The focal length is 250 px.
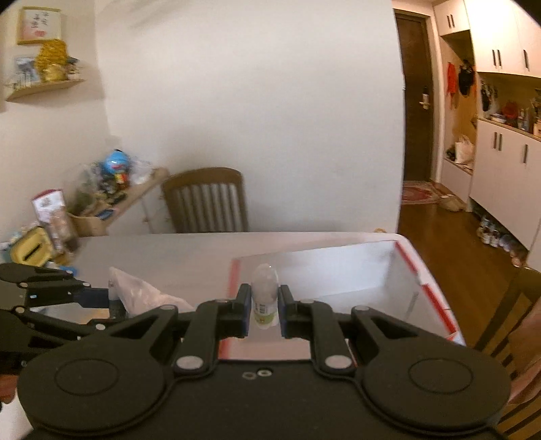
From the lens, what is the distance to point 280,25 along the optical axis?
87.1 cm

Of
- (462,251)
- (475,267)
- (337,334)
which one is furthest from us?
(462,251)

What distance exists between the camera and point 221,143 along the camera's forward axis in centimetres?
120.1

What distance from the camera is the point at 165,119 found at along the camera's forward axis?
3.786 ft

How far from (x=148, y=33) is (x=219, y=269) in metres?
1.27

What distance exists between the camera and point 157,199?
1.19m

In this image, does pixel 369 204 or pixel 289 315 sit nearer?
pixel 289 315

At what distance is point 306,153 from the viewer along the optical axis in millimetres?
1185

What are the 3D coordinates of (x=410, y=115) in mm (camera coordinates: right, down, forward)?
(1608, -1275, 2235)

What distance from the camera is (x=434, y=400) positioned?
3.6cm

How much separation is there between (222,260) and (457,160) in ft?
8.91

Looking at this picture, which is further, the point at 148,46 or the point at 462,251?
the point at 462,251

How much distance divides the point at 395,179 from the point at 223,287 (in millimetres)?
1110

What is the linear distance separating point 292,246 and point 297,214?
0.78m

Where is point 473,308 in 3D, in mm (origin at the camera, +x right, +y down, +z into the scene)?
(1241, 456, 1064)

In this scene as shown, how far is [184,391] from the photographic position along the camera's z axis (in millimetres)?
46

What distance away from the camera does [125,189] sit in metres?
1.15

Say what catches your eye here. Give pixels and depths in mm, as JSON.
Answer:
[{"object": "wooden chair", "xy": [206, 200], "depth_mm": 1300}, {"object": "red box", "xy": [338, 270], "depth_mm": 415}, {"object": "green label", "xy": [264, 318], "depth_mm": 133}, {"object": "cluttered side shelf", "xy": [112, 189], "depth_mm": 1088}]
